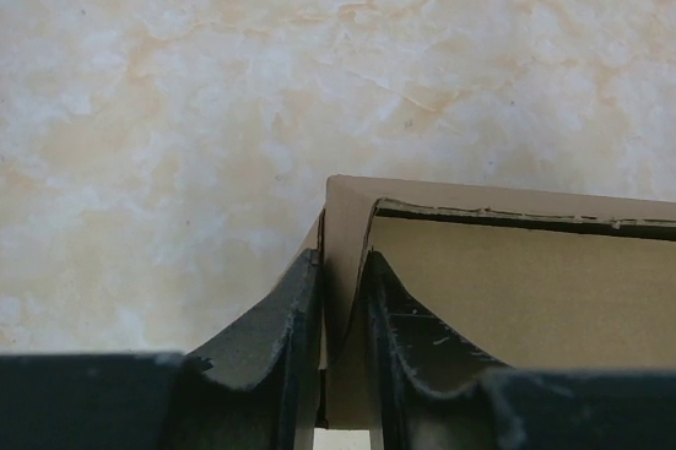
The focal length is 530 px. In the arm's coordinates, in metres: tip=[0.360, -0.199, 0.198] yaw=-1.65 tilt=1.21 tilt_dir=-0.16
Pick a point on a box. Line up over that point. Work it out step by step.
Box: at (576, 281)
Spot straight below the gripper: (341, 265)
Offset right in the image ≈ 0.075 m
Offset up in the image ≈ -0.002 m
Image right, in the arm's axes = (cos(yaw), sin(yaw)) = (cos(-1.65), sin(-1.65)) = (-0.079, -0.997)
Image up, in the arm's axes = (-sin(yaw), cos(yaw)) = (0.997, -0.079)
Move = offset right × image right + offset up × image up = 0.075 × (-0.079, -0.997) + (-0.002) × (0.997, -0.079) = (-0.008, -0.075) m
Target = tip + move = (0.360, -0.199) + (-0.008, -0.075) = (0.352, -0.274) m
Length of the move = √((-0.008)² + (-0.075)²) = 0.075 m
Lined up before moving (within 0.02 m)? 0.075 ≥ 0.02, so no
